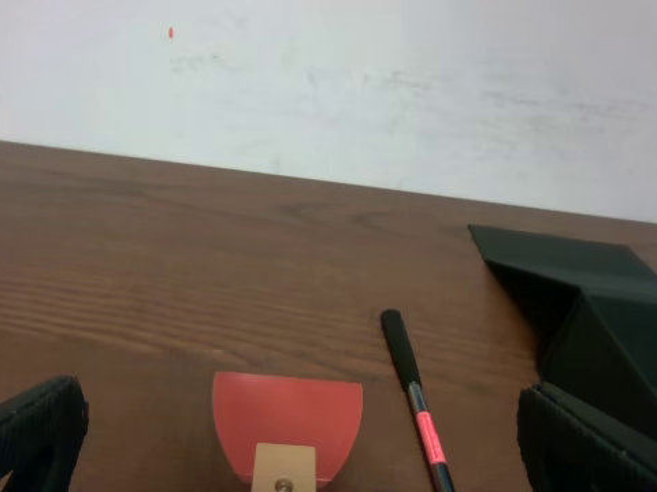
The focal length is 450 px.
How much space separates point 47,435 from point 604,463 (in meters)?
0.096

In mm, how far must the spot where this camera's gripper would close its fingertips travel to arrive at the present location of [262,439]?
180

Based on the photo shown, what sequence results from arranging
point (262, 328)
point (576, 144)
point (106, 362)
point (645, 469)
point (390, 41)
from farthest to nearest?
point (576, 144) > point (390, 41) > point (262, 328) > point (106, 362) > point (645, 469)

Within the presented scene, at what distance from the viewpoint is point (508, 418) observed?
12.22 inches

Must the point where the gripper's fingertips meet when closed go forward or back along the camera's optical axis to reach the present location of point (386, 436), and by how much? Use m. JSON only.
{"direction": "forward", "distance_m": 0.189}

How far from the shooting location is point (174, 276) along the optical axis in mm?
397

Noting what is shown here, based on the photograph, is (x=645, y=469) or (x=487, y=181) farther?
(x=487, y=181)

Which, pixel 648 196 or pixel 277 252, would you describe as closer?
pixel 277 252

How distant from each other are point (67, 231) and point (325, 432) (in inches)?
13.25

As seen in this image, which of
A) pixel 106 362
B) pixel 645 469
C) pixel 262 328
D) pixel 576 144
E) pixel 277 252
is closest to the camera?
pixel 645 469

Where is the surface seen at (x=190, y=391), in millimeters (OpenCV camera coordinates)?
(-92, 98, 292)

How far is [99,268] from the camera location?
392 millimetres

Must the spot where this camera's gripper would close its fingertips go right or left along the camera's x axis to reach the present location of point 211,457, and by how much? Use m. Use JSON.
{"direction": "left", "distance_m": 0.062}

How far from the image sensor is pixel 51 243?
16.24 inches

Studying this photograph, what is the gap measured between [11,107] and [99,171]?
0.169 meters

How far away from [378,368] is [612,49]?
0.470 m

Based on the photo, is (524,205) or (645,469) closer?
(645,469)

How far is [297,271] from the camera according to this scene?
42.8cm

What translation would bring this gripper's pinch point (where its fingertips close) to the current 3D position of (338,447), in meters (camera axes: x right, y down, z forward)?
(0.012, 0.083, 0.162)

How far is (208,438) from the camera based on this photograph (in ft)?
0.869

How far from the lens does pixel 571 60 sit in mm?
532

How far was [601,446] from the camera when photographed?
7.2 centimetres

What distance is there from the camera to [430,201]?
603mm

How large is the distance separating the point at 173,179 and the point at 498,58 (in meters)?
0.425

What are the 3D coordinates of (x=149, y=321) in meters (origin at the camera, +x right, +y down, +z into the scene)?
(-0.141, 0.060, 0.343)

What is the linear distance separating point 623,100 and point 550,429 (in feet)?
1.968

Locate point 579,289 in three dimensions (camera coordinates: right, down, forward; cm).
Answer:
(17.5, 3.0, 31.8)
